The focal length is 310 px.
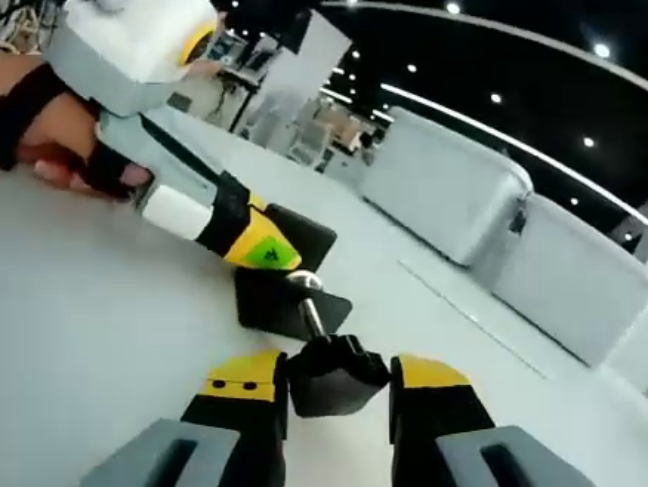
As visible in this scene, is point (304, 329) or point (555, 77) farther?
point (555, 77)

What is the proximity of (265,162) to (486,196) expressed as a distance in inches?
19.26

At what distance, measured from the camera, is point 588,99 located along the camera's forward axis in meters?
2.310

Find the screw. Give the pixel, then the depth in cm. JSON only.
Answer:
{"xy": [308, 301], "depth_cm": 14.4}

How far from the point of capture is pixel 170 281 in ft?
0.481

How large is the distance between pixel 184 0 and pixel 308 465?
192 millimetres

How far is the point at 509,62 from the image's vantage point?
2.805 metres

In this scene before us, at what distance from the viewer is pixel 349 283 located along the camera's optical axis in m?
0.280

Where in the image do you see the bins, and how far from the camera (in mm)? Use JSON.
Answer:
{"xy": [451, 185], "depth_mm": 699}

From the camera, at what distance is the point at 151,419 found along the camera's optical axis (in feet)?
0.262

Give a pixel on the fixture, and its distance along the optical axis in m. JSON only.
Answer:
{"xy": [278, 305], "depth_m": 0.147}

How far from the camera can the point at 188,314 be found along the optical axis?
0.136 meters

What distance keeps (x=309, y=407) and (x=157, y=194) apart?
102 mm

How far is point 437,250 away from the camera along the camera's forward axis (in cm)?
76.9

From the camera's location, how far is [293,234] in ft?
0.605

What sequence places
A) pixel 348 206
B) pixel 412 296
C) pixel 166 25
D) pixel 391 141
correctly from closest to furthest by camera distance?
1. pixel 166 25
2. pixel 412 296
3. pixel 348 206
4. pixel 391 141

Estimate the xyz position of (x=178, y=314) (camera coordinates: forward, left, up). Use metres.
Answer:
(0.131, 0.067, -0.034)

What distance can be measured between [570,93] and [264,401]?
4.134 m

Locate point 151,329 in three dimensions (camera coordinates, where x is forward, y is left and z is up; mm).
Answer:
(114, 72, -38)

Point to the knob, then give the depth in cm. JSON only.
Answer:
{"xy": [330, 363], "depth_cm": 10.1}

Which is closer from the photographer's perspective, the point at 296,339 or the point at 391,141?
the point at 296,339
